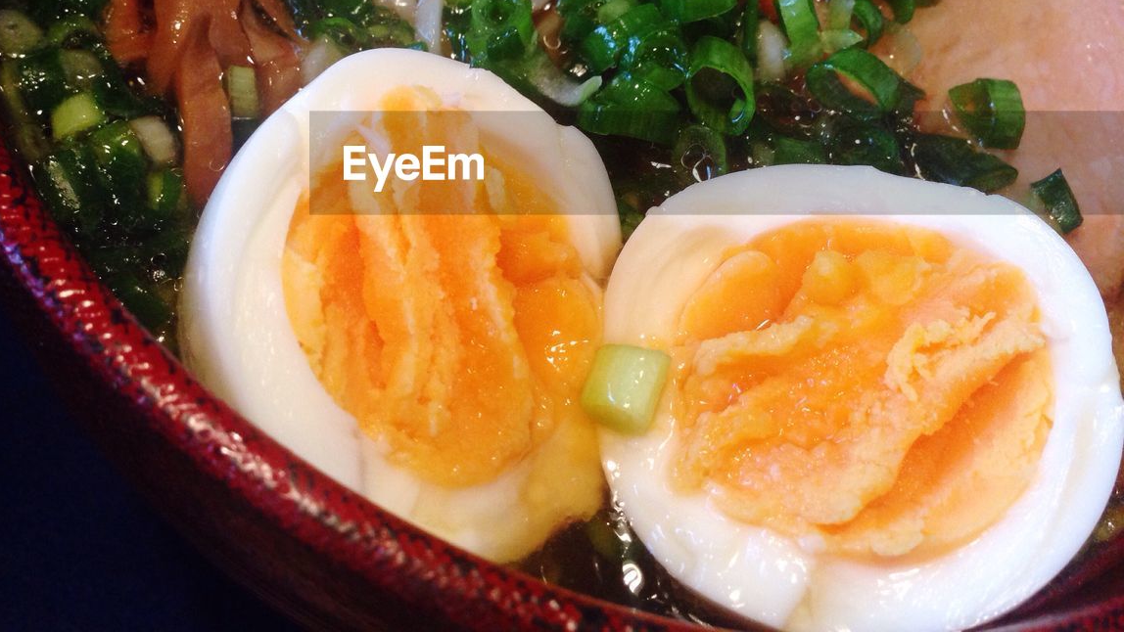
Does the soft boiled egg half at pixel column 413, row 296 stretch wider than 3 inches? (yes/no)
No.

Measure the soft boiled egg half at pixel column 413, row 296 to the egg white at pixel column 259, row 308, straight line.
Roughly 0.6 inches.

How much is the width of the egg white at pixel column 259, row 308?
Roughly 1.6 inches.

